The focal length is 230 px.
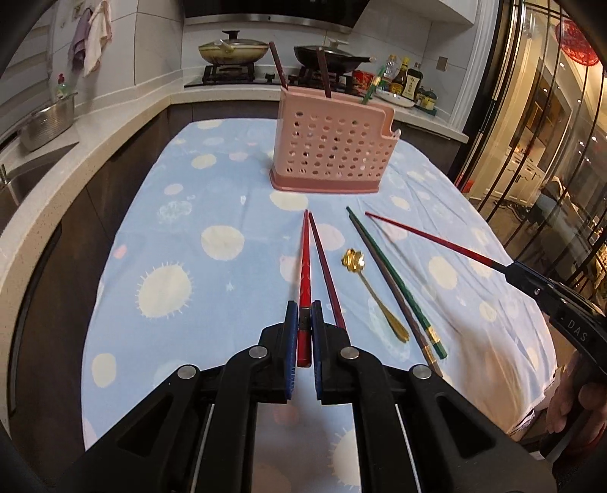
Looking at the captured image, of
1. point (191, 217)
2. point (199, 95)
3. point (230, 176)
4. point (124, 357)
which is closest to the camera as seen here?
point (124, 357)

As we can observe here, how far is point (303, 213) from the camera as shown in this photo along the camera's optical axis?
12.14 inches

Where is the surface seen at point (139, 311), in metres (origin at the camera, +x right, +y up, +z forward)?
(-0.157, -0.063, 0.177)

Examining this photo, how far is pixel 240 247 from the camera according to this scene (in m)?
0.251

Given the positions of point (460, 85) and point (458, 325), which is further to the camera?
point (460, 85)

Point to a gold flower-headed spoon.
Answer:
(373, 292)

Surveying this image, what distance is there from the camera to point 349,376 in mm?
67

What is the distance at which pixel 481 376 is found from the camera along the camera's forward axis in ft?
0.582

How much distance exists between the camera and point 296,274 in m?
0.241

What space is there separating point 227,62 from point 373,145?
84.7 centimetres

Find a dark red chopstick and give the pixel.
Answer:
[324,266]

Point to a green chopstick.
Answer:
(398, 283)

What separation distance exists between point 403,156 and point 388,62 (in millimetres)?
983

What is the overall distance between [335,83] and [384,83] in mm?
399

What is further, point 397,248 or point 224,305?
point 397,248

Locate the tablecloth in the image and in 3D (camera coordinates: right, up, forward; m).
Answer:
(212, 212), at (-0.117, 0.043, 0.281)

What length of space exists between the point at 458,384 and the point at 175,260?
1.087 feet

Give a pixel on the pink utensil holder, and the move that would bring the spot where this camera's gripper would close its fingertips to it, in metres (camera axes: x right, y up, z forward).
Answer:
(331, 152), offset (0.038, 0.166, 0.176)

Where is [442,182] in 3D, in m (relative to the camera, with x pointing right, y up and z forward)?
(0.345, 0.158, 0.495)

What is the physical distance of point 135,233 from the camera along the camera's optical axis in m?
0.236

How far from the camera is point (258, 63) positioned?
97.3cm

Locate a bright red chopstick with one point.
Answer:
[304, 266]

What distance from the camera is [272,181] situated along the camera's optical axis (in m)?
0.346
